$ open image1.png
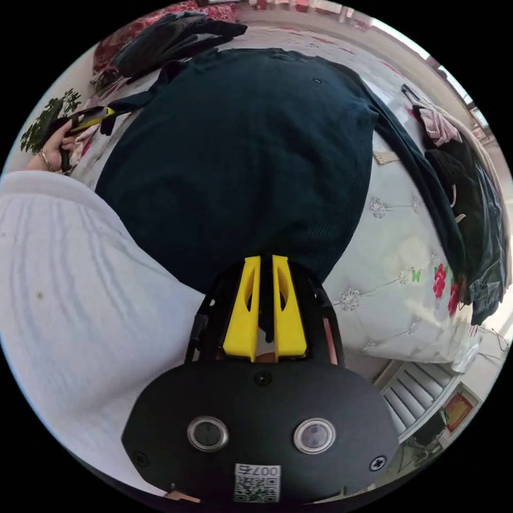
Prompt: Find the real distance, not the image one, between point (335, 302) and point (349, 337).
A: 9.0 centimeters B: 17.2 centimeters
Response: A: 9.0 centimeters

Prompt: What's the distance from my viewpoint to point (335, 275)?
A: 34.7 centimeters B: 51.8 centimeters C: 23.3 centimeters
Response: C: 23.3 centimeters

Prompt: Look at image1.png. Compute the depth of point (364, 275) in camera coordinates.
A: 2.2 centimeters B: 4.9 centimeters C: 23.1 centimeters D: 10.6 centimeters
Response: C: 23.1 centimeters

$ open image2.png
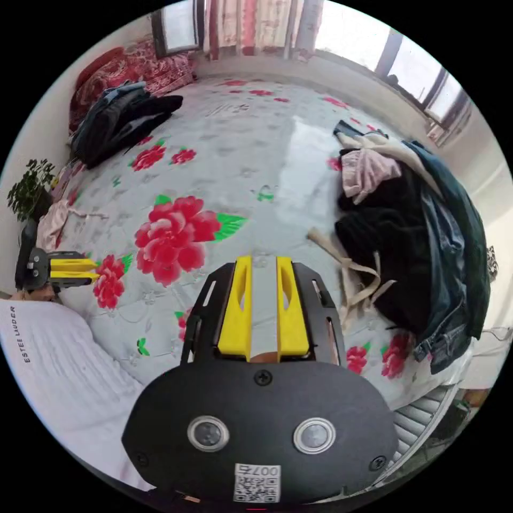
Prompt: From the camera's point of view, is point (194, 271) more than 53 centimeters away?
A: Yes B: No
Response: B: No

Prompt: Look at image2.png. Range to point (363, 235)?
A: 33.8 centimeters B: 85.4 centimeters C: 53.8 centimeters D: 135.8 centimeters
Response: A: 33.8 centimeters

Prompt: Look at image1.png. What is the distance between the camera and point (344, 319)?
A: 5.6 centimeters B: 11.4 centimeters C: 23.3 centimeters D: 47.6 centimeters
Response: C: 23.3 centimeters

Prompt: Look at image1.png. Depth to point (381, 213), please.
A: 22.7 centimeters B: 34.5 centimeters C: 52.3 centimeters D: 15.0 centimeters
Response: A: 22.7 centimeters

